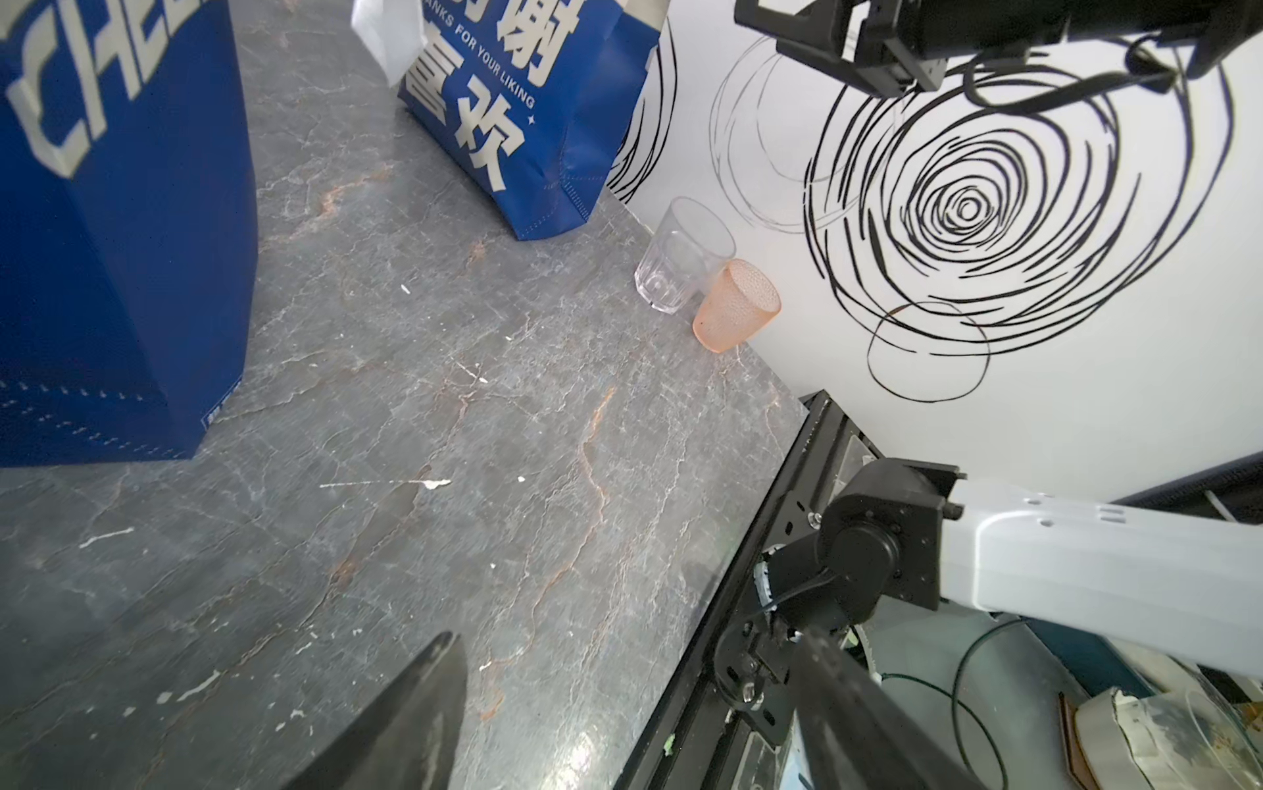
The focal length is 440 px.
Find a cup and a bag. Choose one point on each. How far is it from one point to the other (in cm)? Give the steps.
Cup: at (743, 300), depth: about 44.5 cm
Bag: at (523, 80), depth: about 35.2 cm
Offset across the image: about 24.7 cm
Depth offset = 44.5 - 35.2 = 9.3 cm
Total distance = sqrt(offset across the image^2 + depth offset^2) = sqrt(24.7^2 + 9.3^2) = 26.4 cm
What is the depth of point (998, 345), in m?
0.476
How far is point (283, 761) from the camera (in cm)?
18.4
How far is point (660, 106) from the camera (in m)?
0.572
